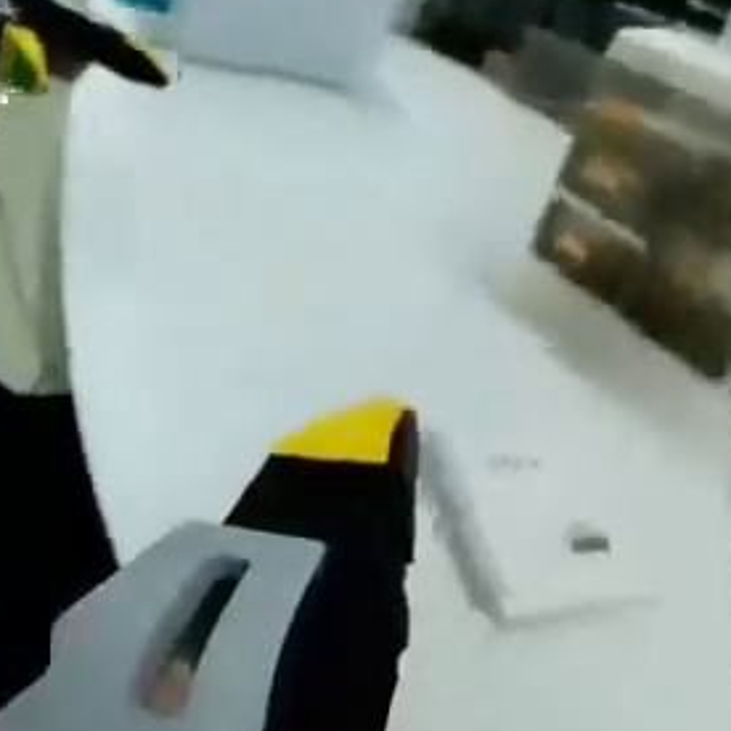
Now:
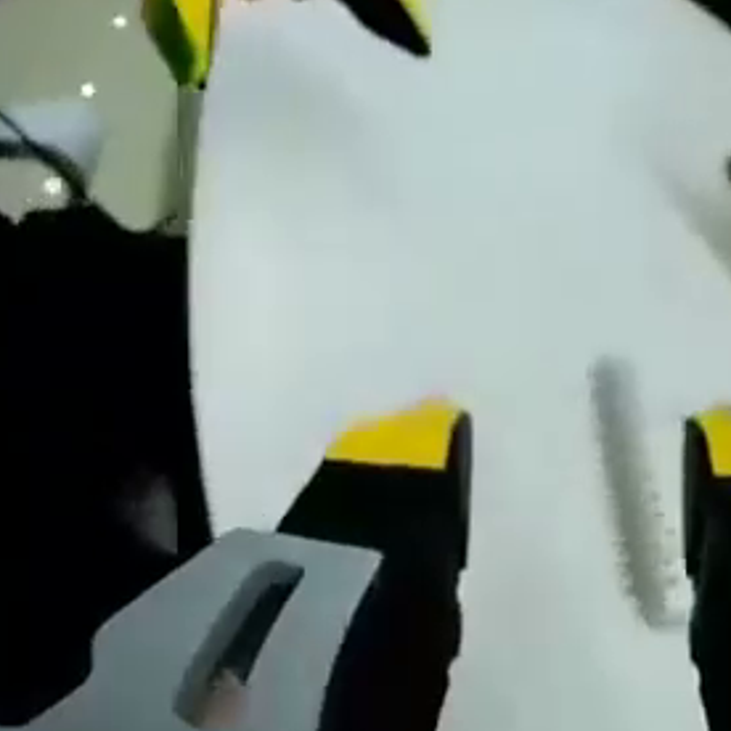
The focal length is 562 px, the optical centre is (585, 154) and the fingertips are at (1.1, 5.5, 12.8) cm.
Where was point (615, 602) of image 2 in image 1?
[465, 613]
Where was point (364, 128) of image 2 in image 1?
[198, 258]
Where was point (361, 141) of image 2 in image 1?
[198, 269]
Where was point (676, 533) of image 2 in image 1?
[503, 554]
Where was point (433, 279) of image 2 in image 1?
[272, 378]
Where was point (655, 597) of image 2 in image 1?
[494, 606]
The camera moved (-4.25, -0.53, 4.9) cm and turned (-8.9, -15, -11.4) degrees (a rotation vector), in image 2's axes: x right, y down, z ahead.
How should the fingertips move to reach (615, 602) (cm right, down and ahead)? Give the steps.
In image 1: (465, 613)
Lens distortion: too large to triangulate
Depth by eye ≈ 14.1 cm
Right of the camera ≈ 1.0 cm
Down from the camera ≈ 14.7 cm
From the fingertips = (right, down, depth) − fingertips = (1.0, 14.7, 14.1) − (1.1, 5.5, 12.8) = (-0.1, 9.2, 1.3) cm
Between the fingers? no
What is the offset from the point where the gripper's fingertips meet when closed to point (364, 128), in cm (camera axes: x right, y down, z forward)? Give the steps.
In image 1: (198, 258)
Lens distortion: too large to triangulate
Depth by eye ≈ 28.8 cm
Right of the camera ≈ -12.0 cm
Down from the camera ≈ -1.4 cm
From the fingertips = (right, down, depth) − fingertips = (-12.0, -1.4, 28.8) − (1.1, 5.5, 12.8) = (-13.1, -6.9, 16.0) cm
Between the fingers? no
